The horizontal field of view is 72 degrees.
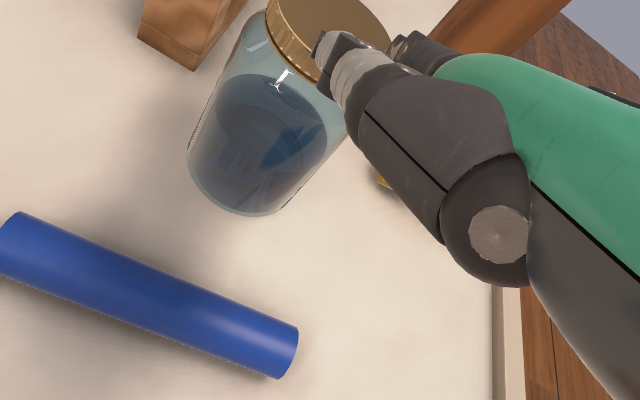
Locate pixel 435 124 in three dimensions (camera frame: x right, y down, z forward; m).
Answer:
(0.028, -0.018, 0.107)

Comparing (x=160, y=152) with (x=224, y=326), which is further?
(x=160, y=152)

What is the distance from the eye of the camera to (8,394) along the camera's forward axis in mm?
230

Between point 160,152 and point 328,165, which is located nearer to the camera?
point 160,152

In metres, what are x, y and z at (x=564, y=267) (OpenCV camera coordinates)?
(0.042, 0.012, 0.076)

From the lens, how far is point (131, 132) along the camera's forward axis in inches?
13.45

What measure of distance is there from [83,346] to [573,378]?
1.87 meters

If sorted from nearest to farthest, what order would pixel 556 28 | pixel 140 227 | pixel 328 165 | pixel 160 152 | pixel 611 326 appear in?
pixel 611 326, pixel 140 227, pixel 160 152, pixel 328 165, pixel 556 28

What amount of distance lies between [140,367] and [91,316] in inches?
1.68

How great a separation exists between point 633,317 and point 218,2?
0.35 m

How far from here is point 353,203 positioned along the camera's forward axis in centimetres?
42.2

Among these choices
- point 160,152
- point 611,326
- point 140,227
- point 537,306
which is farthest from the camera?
point 537,306

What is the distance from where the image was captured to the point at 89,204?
29.9cm

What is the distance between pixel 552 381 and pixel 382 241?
5.050 ft

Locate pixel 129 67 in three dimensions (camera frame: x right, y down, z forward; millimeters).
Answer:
(-160, -111, 371)

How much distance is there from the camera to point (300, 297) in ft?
1.13

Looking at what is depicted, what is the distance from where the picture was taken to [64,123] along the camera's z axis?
1.044 ft

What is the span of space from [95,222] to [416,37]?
233 mm

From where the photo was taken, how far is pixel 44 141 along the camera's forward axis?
11.99 inches

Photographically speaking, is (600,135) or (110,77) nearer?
(600,135)

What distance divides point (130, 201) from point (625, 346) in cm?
30.7

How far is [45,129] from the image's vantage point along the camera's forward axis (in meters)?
0.31

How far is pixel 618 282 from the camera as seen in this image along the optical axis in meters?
0.07
